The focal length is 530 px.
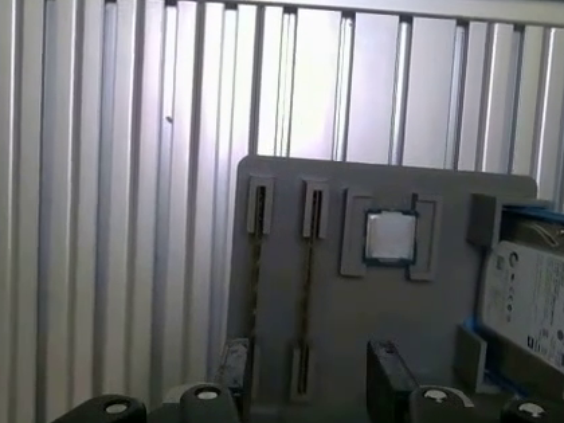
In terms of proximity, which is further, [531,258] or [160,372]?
[160,372]

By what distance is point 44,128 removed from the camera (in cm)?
35.2

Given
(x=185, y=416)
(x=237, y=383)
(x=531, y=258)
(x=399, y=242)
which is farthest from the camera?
(x=399, y=242)

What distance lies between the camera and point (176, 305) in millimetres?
367

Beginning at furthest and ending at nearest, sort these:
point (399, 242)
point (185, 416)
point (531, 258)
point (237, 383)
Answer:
point (399, 242) > point (531, 258) > point (237, 383) > point (185, 416)

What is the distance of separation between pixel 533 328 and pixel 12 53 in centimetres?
36.5

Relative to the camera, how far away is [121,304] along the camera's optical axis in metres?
0.365

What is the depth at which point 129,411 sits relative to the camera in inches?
4.06

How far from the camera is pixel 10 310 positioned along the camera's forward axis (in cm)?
36.1

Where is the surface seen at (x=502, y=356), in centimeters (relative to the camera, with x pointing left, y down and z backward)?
(-13.6, 8.9, -32.8)

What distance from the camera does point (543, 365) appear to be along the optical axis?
11.38 inches

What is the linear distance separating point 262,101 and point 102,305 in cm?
17.8

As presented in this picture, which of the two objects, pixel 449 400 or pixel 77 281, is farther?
pixel 77 281

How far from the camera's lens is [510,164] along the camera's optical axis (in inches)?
14.63

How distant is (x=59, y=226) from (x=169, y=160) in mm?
88

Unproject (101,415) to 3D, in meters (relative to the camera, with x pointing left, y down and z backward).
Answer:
(0.035, 0.040, -0.101)

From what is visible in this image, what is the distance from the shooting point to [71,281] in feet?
1.186

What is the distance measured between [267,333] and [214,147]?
132mm

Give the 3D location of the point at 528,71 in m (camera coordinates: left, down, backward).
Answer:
(-0.169, -0.096, -0.366)

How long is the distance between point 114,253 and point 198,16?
0.554 ft

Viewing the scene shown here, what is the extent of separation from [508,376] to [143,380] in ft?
0.788

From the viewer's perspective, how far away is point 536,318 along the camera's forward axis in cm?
29.7

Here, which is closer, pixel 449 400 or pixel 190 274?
pixel 449 400
